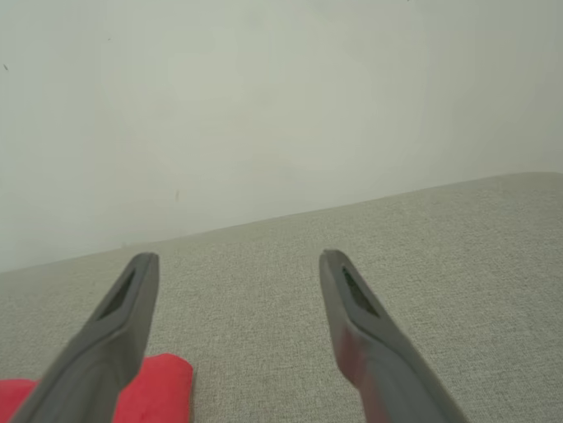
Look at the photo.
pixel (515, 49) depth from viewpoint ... 59 centimetres
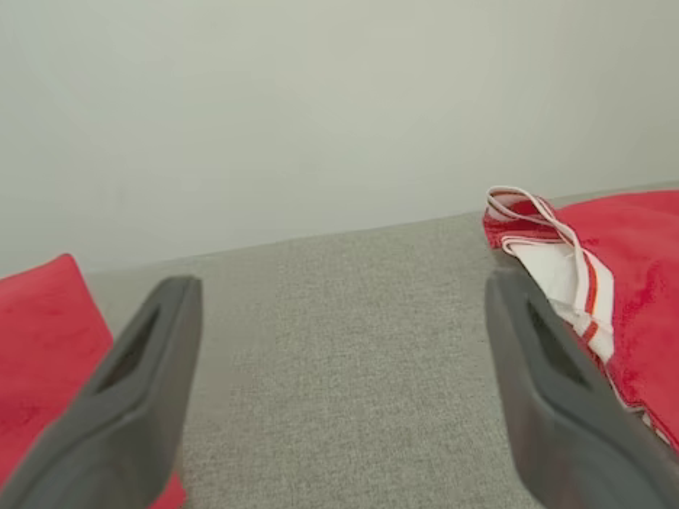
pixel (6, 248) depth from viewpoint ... 65 centimetres
